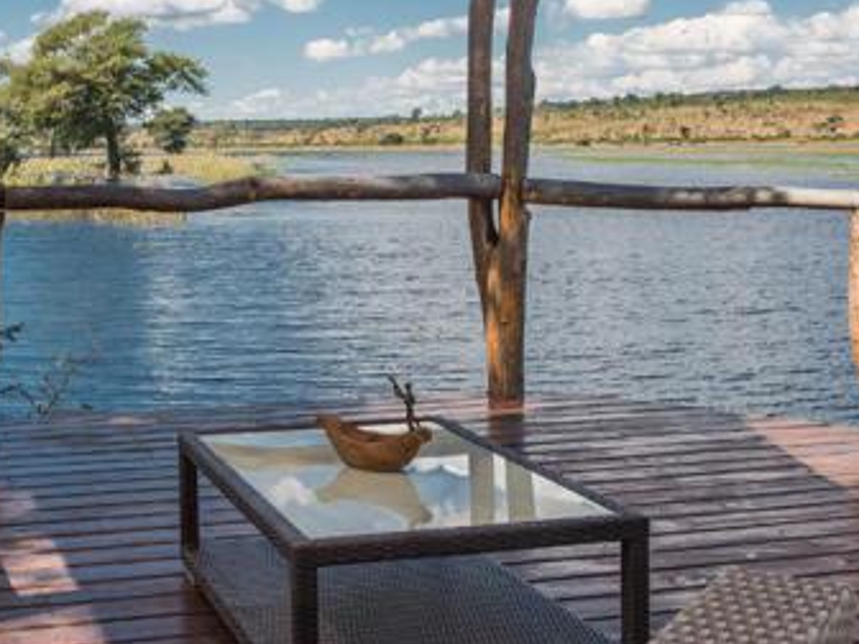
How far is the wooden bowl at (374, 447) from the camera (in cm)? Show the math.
Endpoints: (316, 423), (431, 436)
Actual size ≈ 25.5 cm
Size in pixels = sqrt((431 - 316)^2 + (436 - 423)^2) = 116 px
Focal length ≈ 1330 px
Distance = focal length * actual size / size in pixels = 1330 * 25.5 / 116 = 292.4 cm
